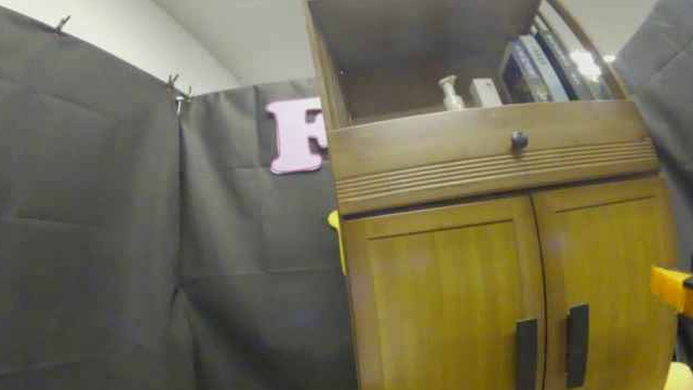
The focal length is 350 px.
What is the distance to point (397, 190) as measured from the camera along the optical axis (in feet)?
1.190

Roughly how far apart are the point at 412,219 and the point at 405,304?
10.7 cm

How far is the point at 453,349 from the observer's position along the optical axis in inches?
13.71

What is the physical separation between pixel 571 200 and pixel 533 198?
52mm

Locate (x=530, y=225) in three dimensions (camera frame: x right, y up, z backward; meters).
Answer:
(0.216, -0.033, -0.364)

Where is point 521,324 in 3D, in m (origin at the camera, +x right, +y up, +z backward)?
(0.204, -0.156, -0.330)

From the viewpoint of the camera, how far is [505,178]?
0.361 m

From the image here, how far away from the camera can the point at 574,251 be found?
337 mm

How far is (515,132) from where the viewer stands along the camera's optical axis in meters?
0.372

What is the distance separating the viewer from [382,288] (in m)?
0.365

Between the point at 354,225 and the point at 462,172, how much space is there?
0.135 meters

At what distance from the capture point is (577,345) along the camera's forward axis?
0.976 feet

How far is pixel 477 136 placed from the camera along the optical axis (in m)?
0.369

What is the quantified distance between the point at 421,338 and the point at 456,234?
13.9 centimetres

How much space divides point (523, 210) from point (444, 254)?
114mm

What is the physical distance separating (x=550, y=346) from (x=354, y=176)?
0.319 m

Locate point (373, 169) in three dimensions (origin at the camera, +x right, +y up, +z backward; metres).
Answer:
(0.029, 0.032, -0.366)

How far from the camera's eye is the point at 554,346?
12.38 inches
